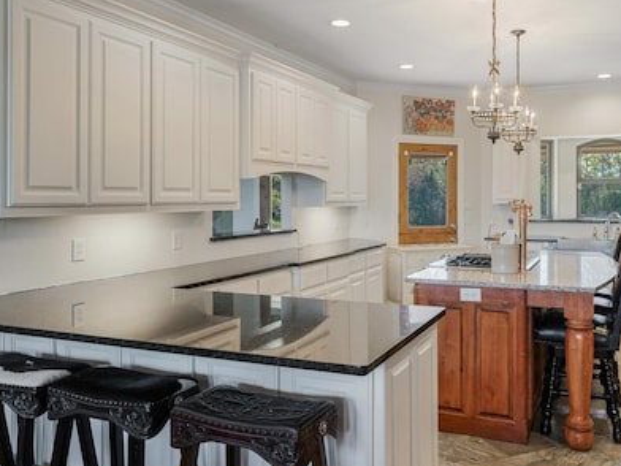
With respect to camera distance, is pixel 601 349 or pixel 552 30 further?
pixel 552 30

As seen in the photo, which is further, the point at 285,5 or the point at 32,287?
the point at 285,5

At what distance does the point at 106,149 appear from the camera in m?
3.05

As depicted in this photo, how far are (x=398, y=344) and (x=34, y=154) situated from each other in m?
1.85

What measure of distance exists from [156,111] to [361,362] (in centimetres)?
222

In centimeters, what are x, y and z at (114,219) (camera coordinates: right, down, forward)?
(-115, -9, 355)

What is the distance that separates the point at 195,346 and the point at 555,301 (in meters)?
2.08

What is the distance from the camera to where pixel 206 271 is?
393 centimetres

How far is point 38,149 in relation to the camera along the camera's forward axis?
2.69 meters

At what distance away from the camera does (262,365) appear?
6.49ft

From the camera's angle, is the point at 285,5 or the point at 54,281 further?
the point at 285,5

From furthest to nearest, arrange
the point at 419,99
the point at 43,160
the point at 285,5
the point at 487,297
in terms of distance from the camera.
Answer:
the point at 419,99 > the point at 285,5 > the point at 487,297 > the point at 43,160

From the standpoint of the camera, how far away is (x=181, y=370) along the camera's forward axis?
7.15 feet

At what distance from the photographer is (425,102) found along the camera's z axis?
6.75 m

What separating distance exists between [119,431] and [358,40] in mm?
3630

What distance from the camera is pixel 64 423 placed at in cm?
204

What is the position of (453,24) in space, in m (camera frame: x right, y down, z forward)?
(1.09, -1.59, 4.21)

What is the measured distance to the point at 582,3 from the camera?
12.0 ft

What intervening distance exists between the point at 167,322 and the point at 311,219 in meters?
3.53

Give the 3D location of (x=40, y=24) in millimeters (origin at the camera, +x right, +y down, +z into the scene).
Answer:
(-1211, -944, 2671)

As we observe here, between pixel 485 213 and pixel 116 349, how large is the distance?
18.4 feet

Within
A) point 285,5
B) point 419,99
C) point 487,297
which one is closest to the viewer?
point 487,297

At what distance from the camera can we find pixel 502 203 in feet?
22.7
